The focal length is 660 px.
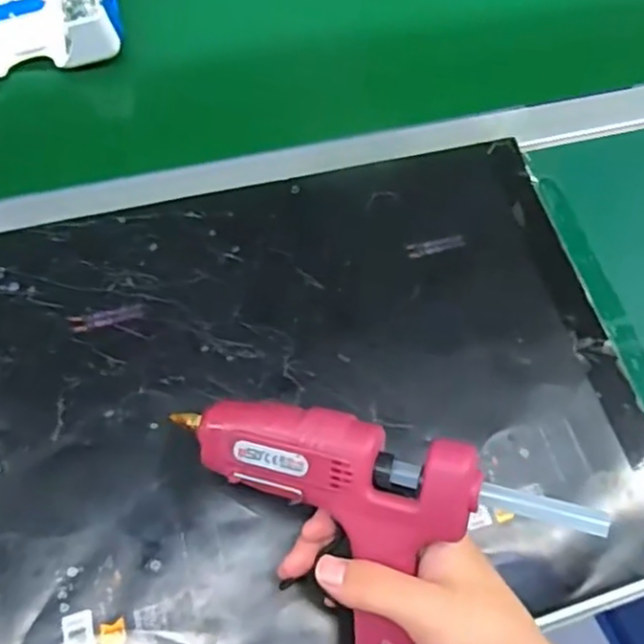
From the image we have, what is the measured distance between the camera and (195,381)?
0.464 metres

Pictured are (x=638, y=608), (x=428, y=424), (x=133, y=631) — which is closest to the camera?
(x=133, y=631)

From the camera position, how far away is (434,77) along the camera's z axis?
1153 millimetres

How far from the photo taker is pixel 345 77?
116.9 cm

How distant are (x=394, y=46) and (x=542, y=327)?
2.652 ft

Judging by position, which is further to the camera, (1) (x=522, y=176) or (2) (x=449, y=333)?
(1) (x=522, y=176)

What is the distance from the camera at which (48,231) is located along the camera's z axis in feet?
1.614

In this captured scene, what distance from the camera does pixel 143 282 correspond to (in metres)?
0.491

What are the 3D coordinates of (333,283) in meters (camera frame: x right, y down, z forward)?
(0.010, -0.030, 0.501)

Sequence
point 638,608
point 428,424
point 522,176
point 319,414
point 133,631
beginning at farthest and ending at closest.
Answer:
point 638,608 → point 522,176 → point 428,424 → point 133,631 → point 319,414

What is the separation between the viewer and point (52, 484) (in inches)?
17.18

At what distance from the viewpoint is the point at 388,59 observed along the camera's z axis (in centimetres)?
115.1

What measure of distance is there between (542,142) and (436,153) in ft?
0.309

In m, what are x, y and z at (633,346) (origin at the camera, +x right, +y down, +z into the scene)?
(0.239, 0.018, 0.502)

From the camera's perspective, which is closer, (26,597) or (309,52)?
(26,597)

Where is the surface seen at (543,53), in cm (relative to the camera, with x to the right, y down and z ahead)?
(37.8, -46.0, 109.2)

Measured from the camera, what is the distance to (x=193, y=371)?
46.7cm

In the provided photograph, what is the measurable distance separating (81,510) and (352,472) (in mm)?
200

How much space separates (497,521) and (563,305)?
172mm

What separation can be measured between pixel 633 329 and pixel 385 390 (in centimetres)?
20.4

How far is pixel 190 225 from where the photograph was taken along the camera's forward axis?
504 mm

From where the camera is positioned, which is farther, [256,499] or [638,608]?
[638,608]

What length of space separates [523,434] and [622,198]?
23.4 centimetres
